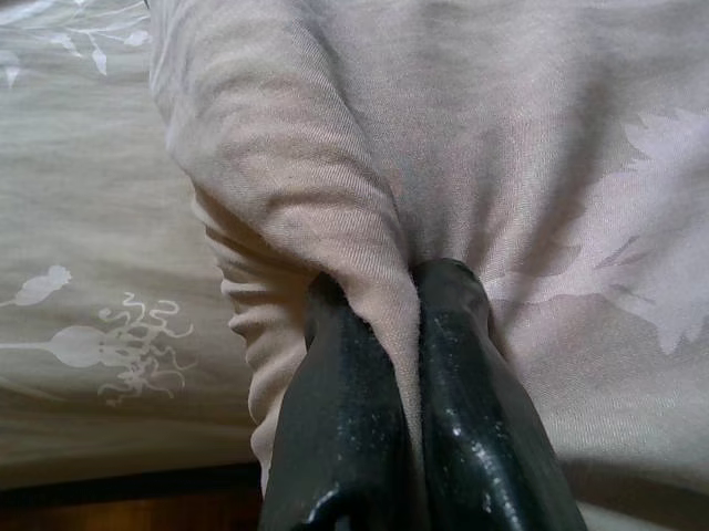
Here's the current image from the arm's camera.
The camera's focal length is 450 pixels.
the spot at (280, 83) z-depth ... 8.8 centimetres.
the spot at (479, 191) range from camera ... 10.6 centimetres.
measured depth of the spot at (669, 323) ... 9.3 centimetres.
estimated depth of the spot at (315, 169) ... 8.0 centimetres.
